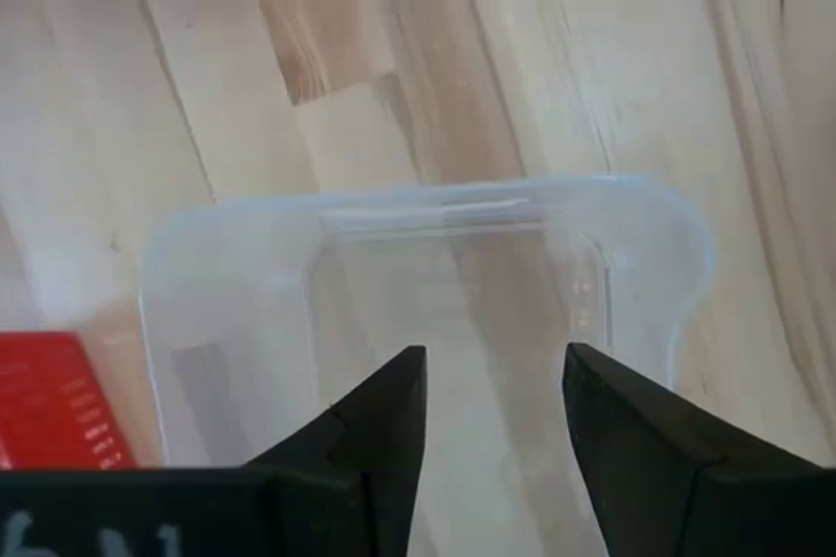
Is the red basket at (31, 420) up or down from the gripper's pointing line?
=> Down.
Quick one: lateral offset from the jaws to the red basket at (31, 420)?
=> Left 16.4cm.
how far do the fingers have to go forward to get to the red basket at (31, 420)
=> Approx. 5.7cm.
